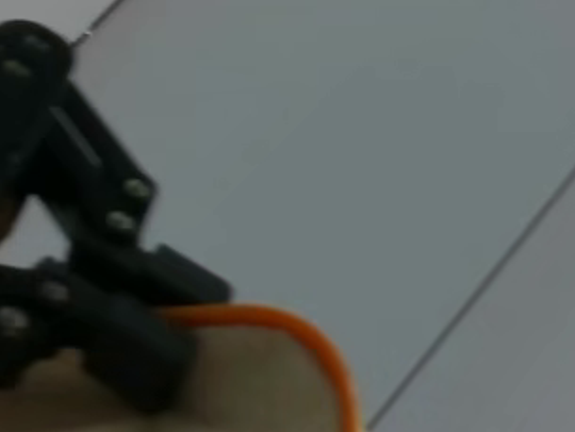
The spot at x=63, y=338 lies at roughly 205mm from the camera.
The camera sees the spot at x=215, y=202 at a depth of 722mm.
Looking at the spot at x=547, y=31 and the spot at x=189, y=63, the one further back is the spot at x=189, y=63.
